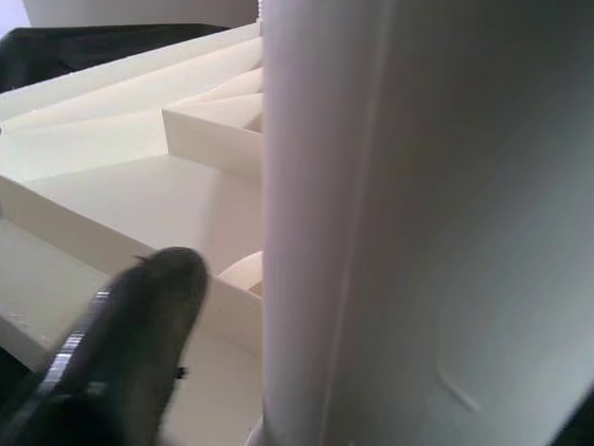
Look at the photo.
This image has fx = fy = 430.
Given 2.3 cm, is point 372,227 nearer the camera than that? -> No.
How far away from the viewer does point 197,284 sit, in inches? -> Around 3 in.
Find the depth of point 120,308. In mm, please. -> Around 67 mm.
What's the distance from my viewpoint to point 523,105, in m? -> Around 0.03 m.
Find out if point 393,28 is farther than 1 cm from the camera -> Yes.
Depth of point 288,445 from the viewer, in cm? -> Around 7 cm.
